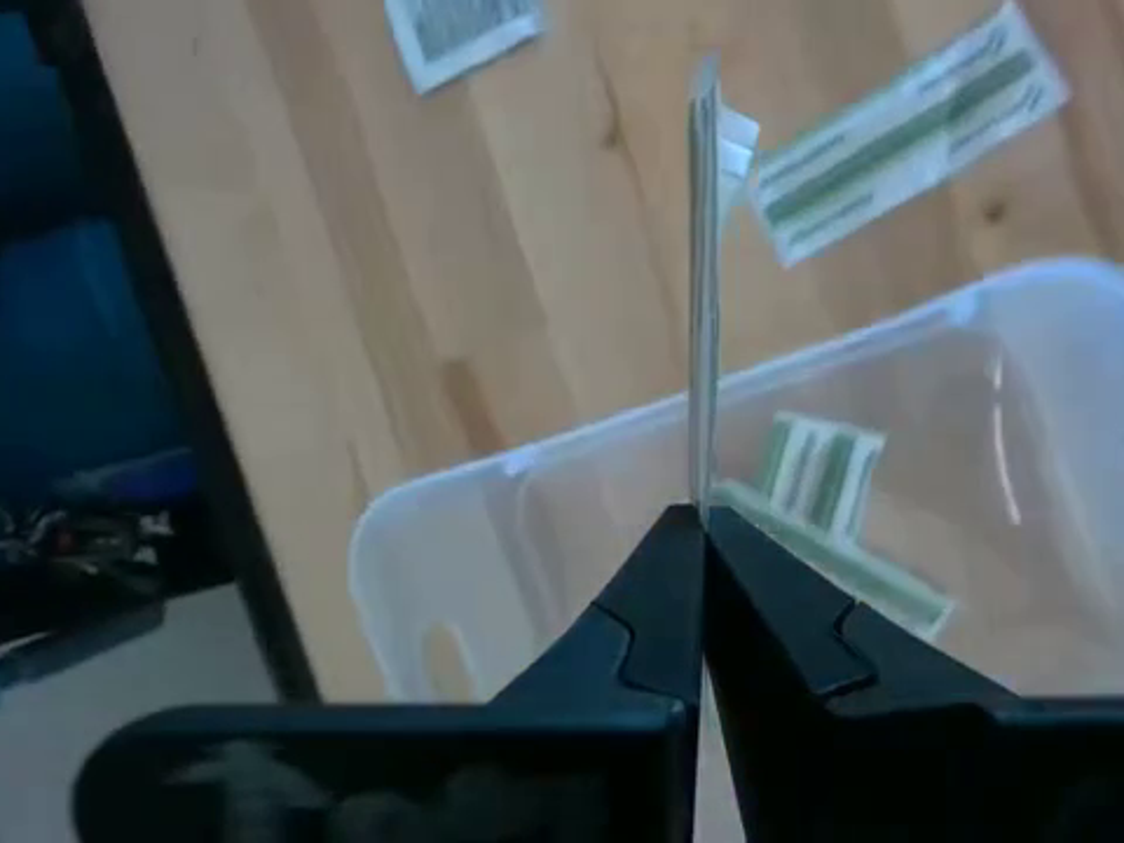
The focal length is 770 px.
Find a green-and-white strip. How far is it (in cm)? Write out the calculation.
Location: (987, 85)
Opposite edges: (875, 94), (932, 185)
Apparent size = √((932 - 875)² + (185 - 94)²) = 107 px
True size ≈ 3.2 cm
Distance = focal length × true size / apparent size = 770 × 3.2 / 107 = 23.0 cm
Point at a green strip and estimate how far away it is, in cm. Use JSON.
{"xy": [944, 113], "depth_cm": 22.2}
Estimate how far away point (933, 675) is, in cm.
6.2
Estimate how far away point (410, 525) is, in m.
0.282
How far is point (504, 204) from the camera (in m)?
0.259
